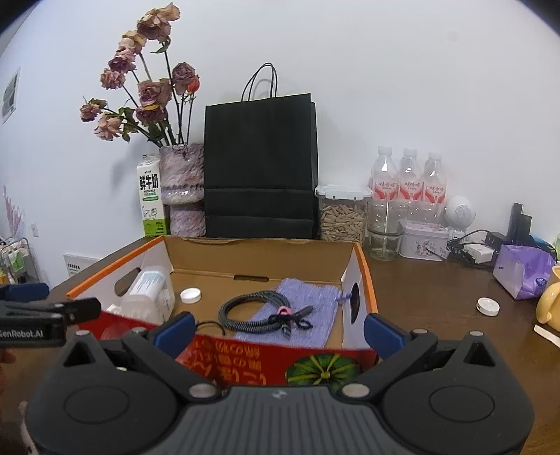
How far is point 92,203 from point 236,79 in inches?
29.42

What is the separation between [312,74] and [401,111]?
9.27 inches

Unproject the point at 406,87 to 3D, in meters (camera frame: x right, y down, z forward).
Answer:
(0.303, -0.399, 0.481)

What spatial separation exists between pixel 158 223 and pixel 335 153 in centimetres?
50.5

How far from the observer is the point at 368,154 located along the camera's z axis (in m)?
0.570

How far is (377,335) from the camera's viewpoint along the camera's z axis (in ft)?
0.370

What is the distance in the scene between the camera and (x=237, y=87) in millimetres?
579

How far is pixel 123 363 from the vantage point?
73 mm

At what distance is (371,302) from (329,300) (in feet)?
0.402

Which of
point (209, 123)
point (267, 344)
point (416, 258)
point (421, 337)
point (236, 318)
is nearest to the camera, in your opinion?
point (421, 337)

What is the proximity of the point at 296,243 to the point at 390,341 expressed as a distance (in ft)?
0.973

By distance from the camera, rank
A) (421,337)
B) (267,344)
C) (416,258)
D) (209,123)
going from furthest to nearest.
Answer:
1. (209,123)
2. (416,258)
3. (267,344)
4. (421,337)

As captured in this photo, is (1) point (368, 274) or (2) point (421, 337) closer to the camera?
(2) point (421, 337)

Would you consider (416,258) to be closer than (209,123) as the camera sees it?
Yes

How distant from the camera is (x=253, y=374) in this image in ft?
0.647

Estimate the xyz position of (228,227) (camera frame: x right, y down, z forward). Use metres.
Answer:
(-0.122, -0.058, 0.596)

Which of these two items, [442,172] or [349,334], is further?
[442,172]

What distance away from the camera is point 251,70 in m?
0.554

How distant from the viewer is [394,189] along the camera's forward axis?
1.746 ft

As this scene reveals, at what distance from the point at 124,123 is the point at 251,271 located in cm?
50.1

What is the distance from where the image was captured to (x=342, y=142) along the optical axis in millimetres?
576

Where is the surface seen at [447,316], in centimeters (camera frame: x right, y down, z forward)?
(23.4, 9.0, 30.2)

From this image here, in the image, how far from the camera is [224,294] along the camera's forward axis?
38.3cm
